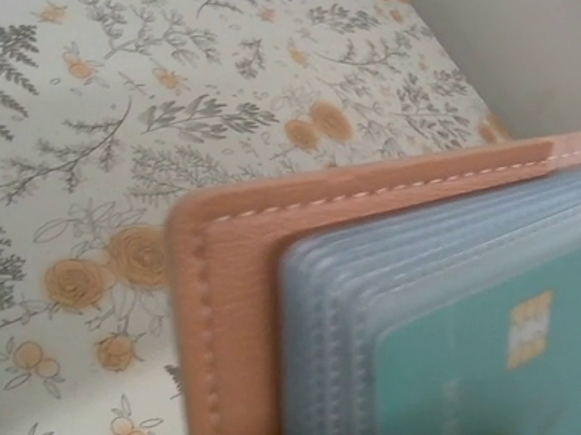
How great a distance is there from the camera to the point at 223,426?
74 mm

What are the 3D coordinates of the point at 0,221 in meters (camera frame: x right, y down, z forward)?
(-0.139, 0.002, 0.281)

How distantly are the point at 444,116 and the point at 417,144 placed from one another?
76 mm

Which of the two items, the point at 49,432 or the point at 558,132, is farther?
the point at 558,132

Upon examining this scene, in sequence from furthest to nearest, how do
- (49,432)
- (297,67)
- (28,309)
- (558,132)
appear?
(558,132) > (297,67) > (28,309) > (49,432)

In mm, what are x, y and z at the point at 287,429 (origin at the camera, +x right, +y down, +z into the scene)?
(0, 29, 78)

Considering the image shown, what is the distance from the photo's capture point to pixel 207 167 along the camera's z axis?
1.222 feet

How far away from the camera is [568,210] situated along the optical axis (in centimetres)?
9.2

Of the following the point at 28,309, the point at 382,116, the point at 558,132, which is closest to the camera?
the point at 28,309

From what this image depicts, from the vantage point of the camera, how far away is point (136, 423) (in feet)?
0.857

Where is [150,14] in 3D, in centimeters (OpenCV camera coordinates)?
(-9.9, -14.3, 42.4)

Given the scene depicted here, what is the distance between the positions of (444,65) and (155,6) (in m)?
0.340

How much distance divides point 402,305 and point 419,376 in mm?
12

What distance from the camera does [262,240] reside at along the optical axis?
0.236 feet

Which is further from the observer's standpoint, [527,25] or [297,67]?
[527,25]

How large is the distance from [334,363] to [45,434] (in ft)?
0.703

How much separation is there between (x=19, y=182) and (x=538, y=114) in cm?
61.6

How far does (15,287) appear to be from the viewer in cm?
26.7

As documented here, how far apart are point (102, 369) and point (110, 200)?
0.096 m

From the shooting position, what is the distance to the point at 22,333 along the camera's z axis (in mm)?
257

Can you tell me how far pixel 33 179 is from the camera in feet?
0.993

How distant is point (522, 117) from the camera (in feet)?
2.388

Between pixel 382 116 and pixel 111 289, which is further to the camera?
pixel 382 116
